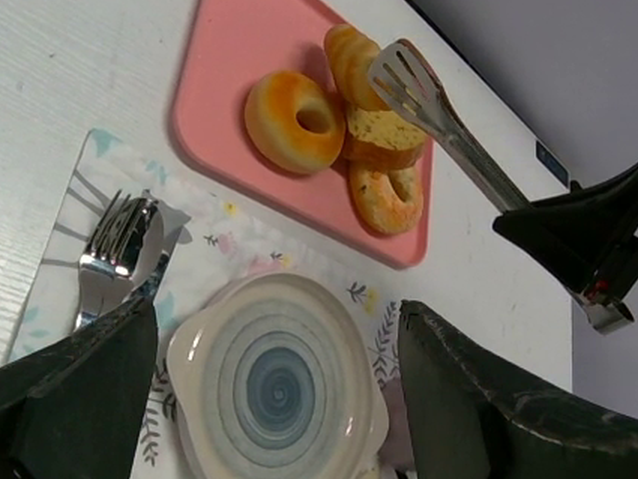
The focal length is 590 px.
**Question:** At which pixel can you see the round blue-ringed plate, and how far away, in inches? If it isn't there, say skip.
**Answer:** x=195, y=349, 15.8 in

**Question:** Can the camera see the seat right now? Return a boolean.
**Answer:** false

